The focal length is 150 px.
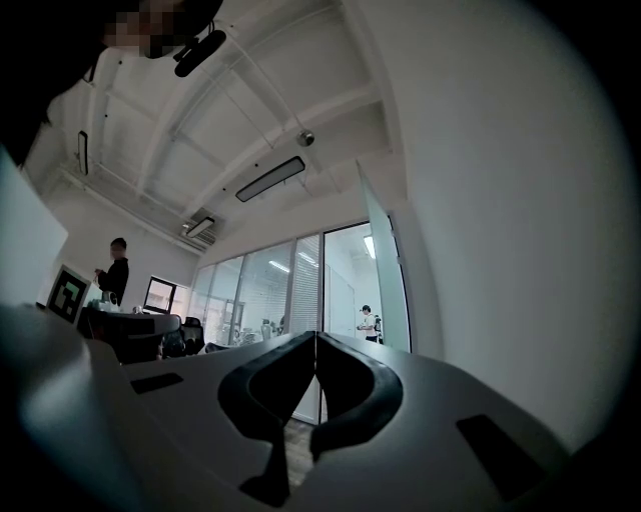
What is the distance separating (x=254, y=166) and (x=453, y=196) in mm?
3004

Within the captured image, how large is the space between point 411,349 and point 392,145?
2.687 m

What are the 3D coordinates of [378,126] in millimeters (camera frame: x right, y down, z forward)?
(909, -2029, 1835)

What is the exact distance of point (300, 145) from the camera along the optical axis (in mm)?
1415

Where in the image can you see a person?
(369, 321)

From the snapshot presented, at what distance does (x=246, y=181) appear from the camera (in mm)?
2751

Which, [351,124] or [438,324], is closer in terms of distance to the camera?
[438,324]

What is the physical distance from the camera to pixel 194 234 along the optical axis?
2.866 meters

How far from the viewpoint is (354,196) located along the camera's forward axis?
2027 millimetres

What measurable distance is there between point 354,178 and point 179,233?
4594 millimetres

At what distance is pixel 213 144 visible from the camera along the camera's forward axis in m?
1.880

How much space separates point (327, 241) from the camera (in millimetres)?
2082

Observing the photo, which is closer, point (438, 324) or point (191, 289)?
point (438, 324)

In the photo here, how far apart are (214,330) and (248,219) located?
2.422m

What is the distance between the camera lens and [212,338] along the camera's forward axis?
230.1 centimetres

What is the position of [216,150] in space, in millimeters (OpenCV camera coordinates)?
(-1771, -1834, 1990)

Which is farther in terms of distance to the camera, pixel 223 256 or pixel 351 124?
pixel 223 256

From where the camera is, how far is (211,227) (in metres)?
3.898

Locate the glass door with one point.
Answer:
(386, 269)
